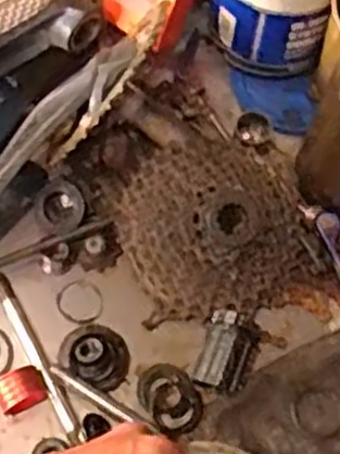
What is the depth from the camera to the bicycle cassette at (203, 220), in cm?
57.7
